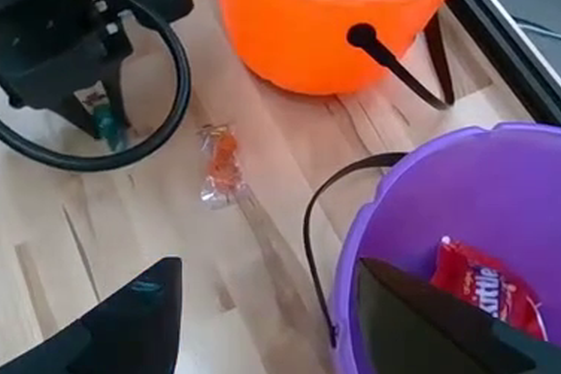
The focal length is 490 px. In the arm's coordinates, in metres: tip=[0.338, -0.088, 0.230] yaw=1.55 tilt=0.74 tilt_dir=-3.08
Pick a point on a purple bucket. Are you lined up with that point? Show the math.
Purple bucket: at (506, 219)
Where the gripper would land if lowered vertically: (275, 354)
Offset right in the picture ≈ 0.141 m
Offset up in the picture ≈ 0.075 m
Picture right, in the arm's axes = (cos(yaw), sin(yaw)) = (cos(1.55), sin(1.55)) = (0.021, 1.000)
Picture up, in the arm's axes = (-sin(yaw), cos(yaw)) = (-1.000, 0.021)
Move = offset right · picture right + offset up · picture up = 0.141 · (0.021, 1.000) + 0.075 · (-1.000, 0.021) = (-0.072, 0.143) m
Target = tip + move = (0.338, -0.088) + (-0.072, 0.143) = (0.266, 0.055) m
Distance to move = √((-0.072)² + 0.143²) = 0.160 m
Lined up (within 0.02 m)? 0.160 ≥ 0.02, so no
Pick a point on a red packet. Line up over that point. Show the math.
Red packet: at (488, 286)
Where the gripper would land if lowered vertically: (275, 354)
Offset right in the picture ≈ 0.133 m
Offset up in the picture ≈ 0.038 m
Picture right, in the arm's axes = (cos(yaw), sin(yaw)) = (cos(1.55), sin(1.55)) = (0.021, 1.000)
Picture up, in the arm's axes = (-sin(yaw), cos(yaw)) = (-1.000, 0.021)
Move = offset right · picture right + offset up · picture up = 0.133 · (0.021, 1.000) + 0.038 · (-1.000, 0.021) = (-0.035, 0.134) m
Target = tip + move = (0.338, -0.088) + (-0.035, 0.134) = (0.303, 0.046) m
Distance to move = √((-0.035)² + 0.134²) = 0.138 m
Lined up before the move (within 0.02 m)? 0.138 ≥ 0.02, so no
